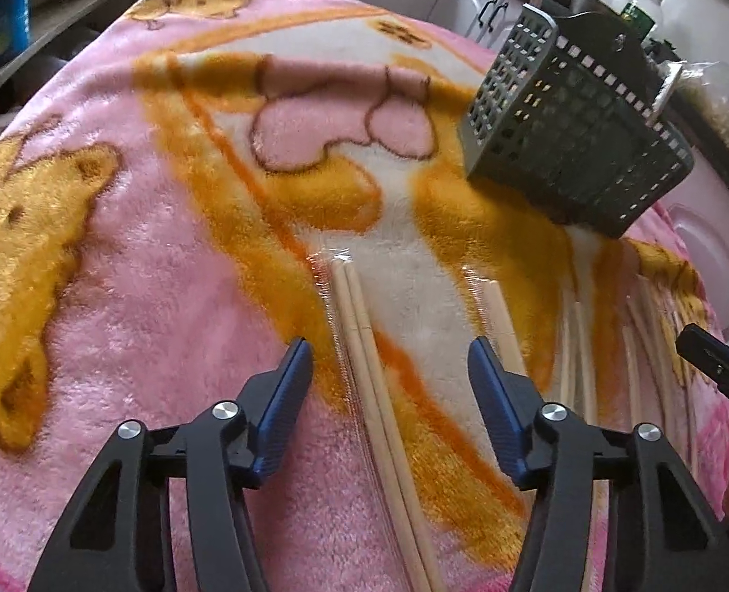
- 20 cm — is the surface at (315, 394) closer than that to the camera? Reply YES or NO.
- YES
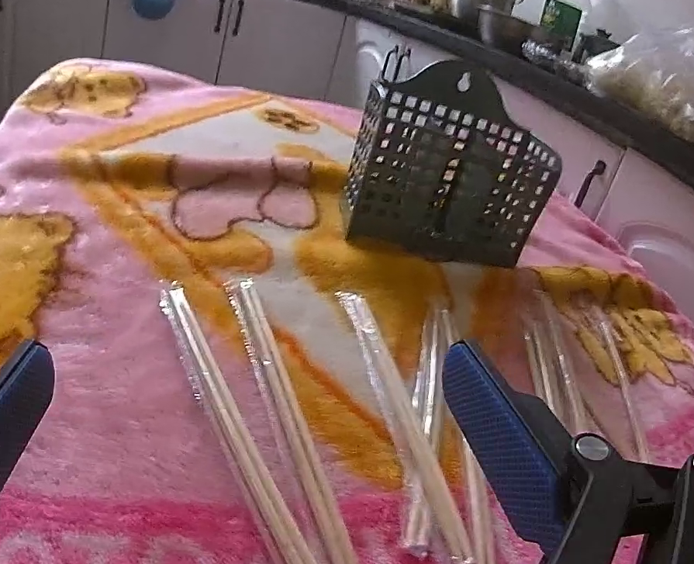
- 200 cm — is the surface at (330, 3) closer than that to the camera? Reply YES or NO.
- YES
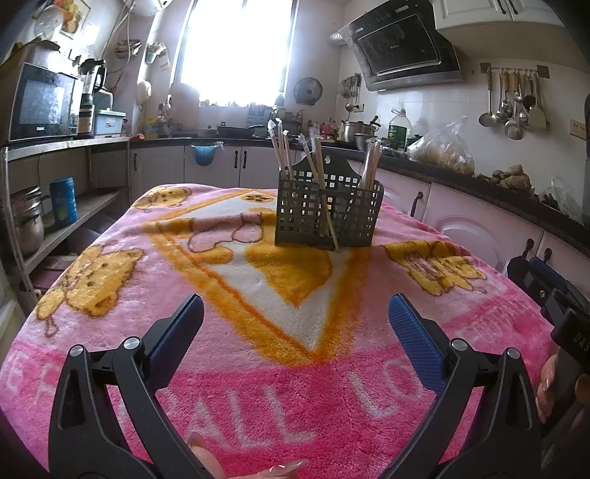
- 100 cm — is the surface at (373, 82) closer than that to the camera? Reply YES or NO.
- NO
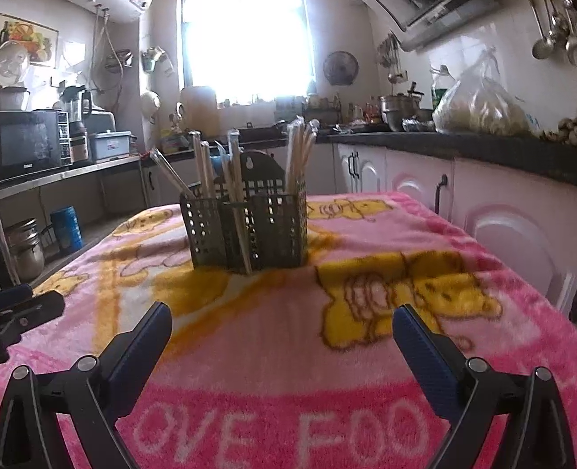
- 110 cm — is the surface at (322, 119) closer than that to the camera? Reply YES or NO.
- NO
